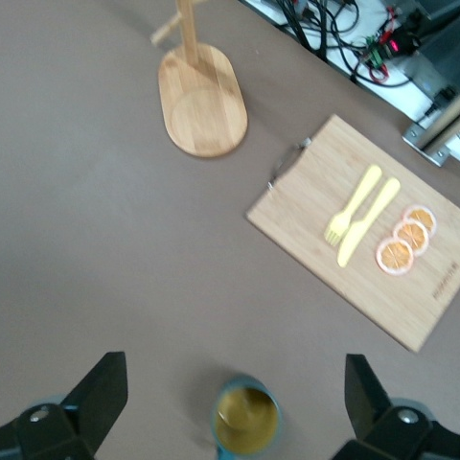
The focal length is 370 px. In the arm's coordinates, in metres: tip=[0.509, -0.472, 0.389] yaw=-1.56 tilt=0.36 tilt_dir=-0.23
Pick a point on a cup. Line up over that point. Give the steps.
Cup: pixel (246, 414)
Where the gripper would land: (230, 347)
Gap right in the picture ≈ 0.022 m
Gap up in the picture ≈ -0.092 m
Picture right, in the arm's axes = (cos(yaw), sin(yaw)) = (cos(-1.56), sin(-1.56)) = (0.011, -1.000)
Picture up, in the arm's axes = (-sin(yaw), cos(yaw)) = (1.000, 0.011)
Move = gap right × picture right + gap up × picture up = 0.022 × (0.011, -1.000) + (-0.092) × (1.000, 0.011) = (-0.092, -0.023) m
New position = tip + move = (0.509, -0.472) + (-0.092, -0.023) = (0.417, -0.495) m
Distance to move = √((-0.092)² + (-0.023)²) = 0.095 m
Already lined up (within 0.02 m)? 0.095 ≥ 0.02, so no
